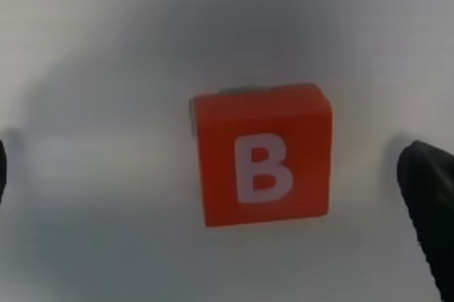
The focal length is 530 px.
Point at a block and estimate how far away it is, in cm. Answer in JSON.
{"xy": [261, 127], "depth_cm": 11.4}
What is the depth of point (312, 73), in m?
0.126
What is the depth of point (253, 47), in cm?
12.3
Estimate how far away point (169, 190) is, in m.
0.141
